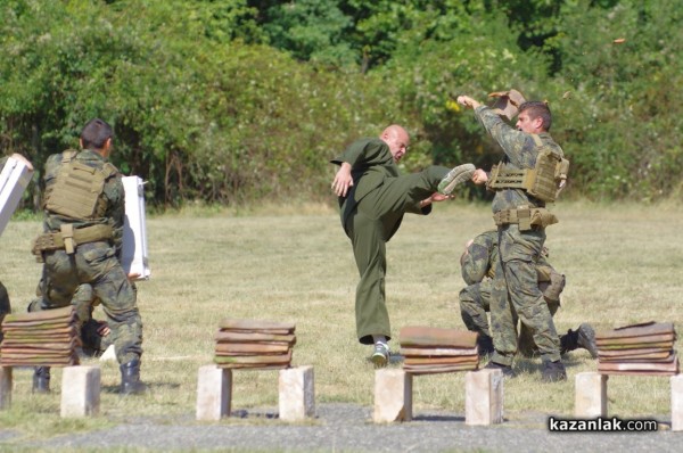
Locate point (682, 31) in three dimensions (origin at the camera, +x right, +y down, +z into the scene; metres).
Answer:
(7.82, -4.48, 56.24)

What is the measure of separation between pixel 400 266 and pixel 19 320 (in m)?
19.5

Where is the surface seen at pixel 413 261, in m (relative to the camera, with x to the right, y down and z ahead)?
(1.03, 0.49, 34.92)

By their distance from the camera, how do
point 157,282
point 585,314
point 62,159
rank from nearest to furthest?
1. point 62,159
2. point 585,314
3. point 157,282

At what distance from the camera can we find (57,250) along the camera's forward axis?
16.1 meters

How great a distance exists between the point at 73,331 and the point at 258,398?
175 centimetres

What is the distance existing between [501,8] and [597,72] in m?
11.3

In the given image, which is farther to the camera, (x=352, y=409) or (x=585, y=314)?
(x=585, y=314)

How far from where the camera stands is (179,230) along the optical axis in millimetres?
42367

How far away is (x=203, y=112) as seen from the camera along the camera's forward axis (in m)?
50.8

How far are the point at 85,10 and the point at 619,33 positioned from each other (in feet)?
43.1

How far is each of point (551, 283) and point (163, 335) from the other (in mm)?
4646

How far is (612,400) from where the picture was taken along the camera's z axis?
15587 millimetres

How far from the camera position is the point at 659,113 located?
173 ft

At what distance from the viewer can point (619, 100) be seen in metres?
53.8

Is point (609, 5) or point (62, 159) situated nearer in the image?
point (62, 159)

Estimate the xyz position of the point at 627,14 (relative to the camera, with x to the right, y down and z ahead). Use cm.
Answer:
(661, -490, 5664)

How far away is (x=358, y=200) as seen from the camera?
18515 mm

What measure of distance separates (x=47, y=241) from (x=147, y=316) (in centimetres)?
804

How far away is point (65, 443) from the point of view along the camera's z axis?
12683 millimetres

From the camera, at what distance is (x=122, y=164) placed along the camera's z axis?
160 feet

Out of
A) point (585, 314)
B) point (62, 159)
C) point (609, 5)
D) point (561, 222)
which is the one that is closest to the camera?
point (62, 159)
